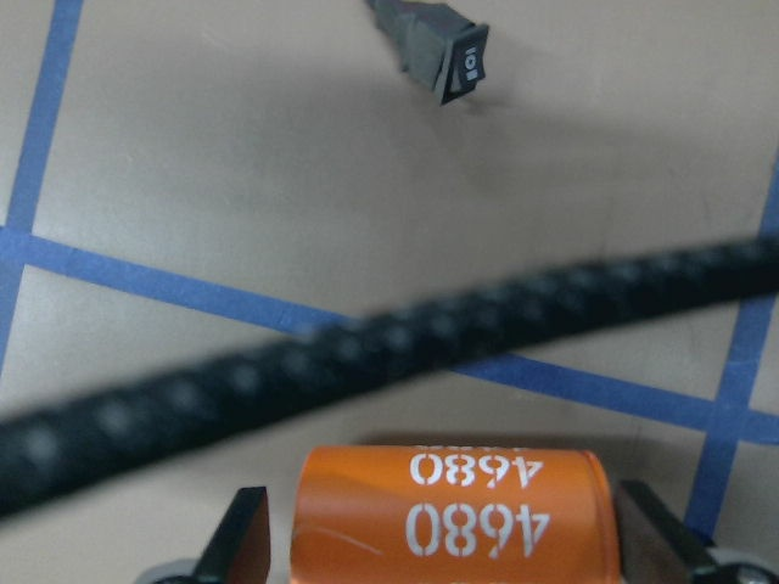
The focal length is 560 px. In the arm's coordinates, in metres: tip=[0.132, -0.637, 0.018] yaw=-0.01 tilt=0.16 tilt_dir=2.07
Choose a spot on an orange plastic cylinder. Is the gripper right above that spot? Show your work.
Orange plastic cylinder: at (387, 514)
Going straight down, the gripper lands at: (436, 496)
Error right in the image ≈ -0.011 m
Error up in the image ≈ 0.003 m
Image right, in the arm's axes = (cos(yaw), sin(yaw)) = (cos(-0.01), sin(-0.01)) = (1.000, -0.010)
Image up, in the arm's axes = (-sin(yaw), cos(yaw)) = (0.010, 1.000)
Move = error right · image right + error up · image up = -0.011 · (1.000, -0.010) + 0.003 · (0.010, 1.000) = (-0.011, 0.003) m
Goal = tip + move = (0.132, -0.637) + (-0.011, 0.003) = (0.121, -0.634) m
Length of the move = √((-0.011)² + 0.003²) = 0.011 m
Lined up (within 0.02 m)? 0.011 < 0.02, so yes
